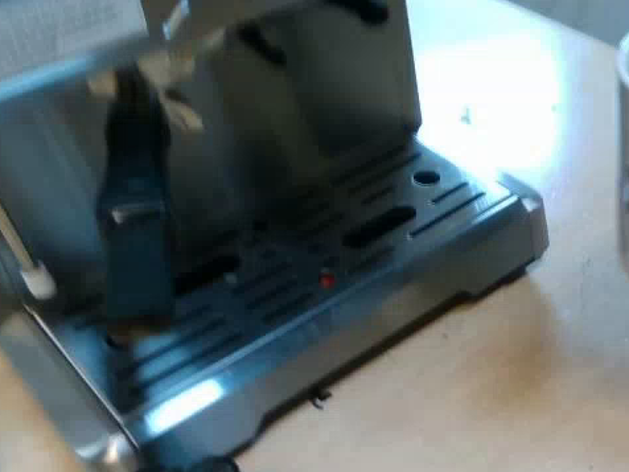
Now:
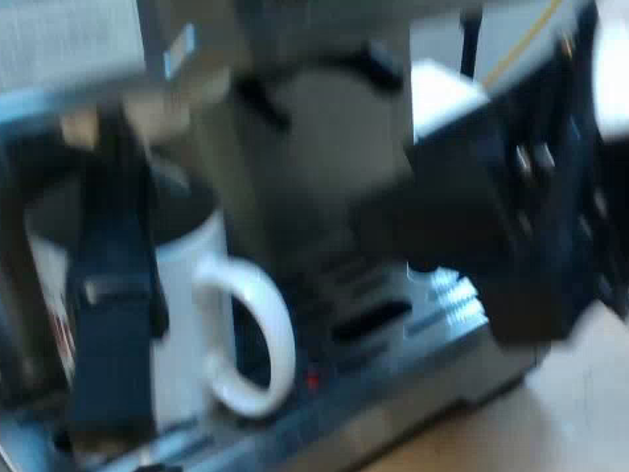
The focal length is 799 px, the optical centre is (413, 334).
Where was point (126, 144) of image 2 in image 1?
[141, 93]
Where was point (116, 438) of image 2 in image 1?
[144, 326]
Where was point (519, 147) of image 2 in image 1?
moved
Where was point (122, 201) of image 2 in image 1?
[139, 140]
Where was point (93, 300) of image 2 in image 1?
[119, 222]
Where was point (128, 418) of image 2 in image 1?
[150, 310]
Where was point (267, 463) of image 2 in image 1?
[290, 352]
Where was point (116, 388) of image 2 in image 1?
[141, 289]
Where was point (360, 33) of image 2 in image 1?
out of view
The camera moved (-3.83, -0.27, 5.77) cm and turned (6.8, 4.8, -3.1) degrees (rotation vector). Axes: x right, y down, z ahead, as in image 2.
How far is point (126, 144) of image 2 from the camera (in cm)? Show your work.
Same point in image 1: (141, 93)
Lens distortion: small
Corrected for the turn = (141, 93) rotated by (-6.8, -4.8, 3.1) degrees = (84, 171)
Disparity in x = 84 − 126 = -42 px
Pixels from centre = 84 − 413 = -329 px
Depth = (focal length × move right − pixels from centre × move ahead) ÷ disparity = (799 × (-3.83) − (-329) × 5.77) ÷ (-42) = (-3060.17 − (-1898.33)) ÷ (-42) = -1161.84 ÷ (-42) = 27.7 cm
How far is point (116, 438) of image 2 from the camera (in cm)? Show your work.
Same point in image 1: (144, 326)
Lens distortion: small
Corrected for the turn = (144, 326) rotated by (-6.8, -4.8, 3.1) degrees = (64, 405)
Disparity in x = 64 − 116 = -52 px
Pixels from centre = 64 − 413 = -349 px
Depth = (focal length × move right − pixels from centre × move ahead) ÷ disparity = (799 × (-3.83) − (-349) × 5.77) ÷ (-52) = (-3060.17 − (-2013.73)) ÷ (-52) = -1046.44 ÷ (-52) = 20.1 cm
